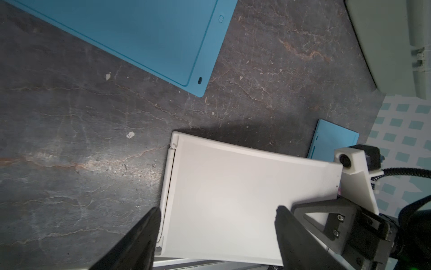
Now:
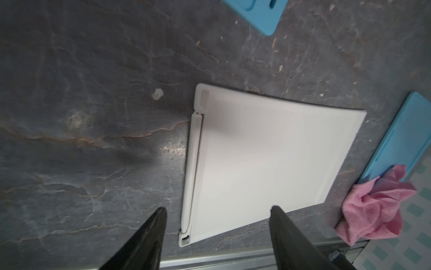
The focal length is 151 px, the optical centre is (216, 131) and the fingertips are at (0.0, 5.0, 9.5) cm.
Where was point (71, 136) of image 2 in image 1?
[73, 164]
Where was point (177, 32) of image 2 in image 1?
[143, 100]
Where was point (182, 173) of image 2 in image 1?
[148, 186]
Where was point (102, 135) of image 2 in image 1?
[93, 162]
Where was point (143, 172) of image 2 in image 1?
[119, 186]
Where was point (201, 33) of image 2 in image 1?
[158, 99]
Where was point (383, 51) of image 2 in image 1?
[286, 96]
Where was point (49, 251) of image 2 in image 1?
[44, 251]
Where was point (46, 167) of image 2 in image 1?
[53, 185]
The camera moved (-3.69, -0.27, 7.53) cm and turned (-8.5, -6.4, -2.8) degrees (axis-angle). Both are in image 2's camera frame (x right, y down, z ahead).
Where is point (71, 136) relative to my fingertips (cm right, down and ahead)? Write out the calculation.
In image 1: (73, 164)
Lens distortion: small
With the camera's turn undone = (73, 164) rotated by (8.5, 6.4, 2.8) degrees = (103, 133)
Parallax in x = 103 - 71 = 32 px
Pixels from centre = 103 - 216 = -113 px
Depth = (focal length * move right - pixels from centre * move ahead) / parallax = (151 * (-3.69) - (-113) * 7.53) / 32 = (-557.19 - (-850.89)) / 32 = 293.7 / 32 = 9.2 cm
Right of the camera = (x - centre x) * depth / focal length = (71 - 216) * 9.2 / 151 = -8.8 cm
Down from the camera = (y - centre y) * depth / focal length = (136 - 131) * 9.2 / 151 = 0.3 cm
From the fingertips = (right, down, depth) - fingertips = (-8.8, 0.3, 9.2) - (0.0, 5.0, 9.5) = (-8.8, -4.7, -0.3) cm
Between the fingers? no
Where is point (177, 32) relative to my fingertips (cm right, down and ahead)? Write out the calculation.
In image 1: (143, 100)
Lens distortion: small, but non-square pixels can throw off triangulation
Depth by eye ≈ 9.6 cm
Right of the camera ≈ -2.5 cm
Down from the camera ≈ -5.9 cm
From the fingertips = (right, down, depth) - fingertips = (-2.5, -5.9, 9.6) - (0.0, 5.0, 9.5) = (-2.5, -10.9, 0.1) cm
Between the fingers? no
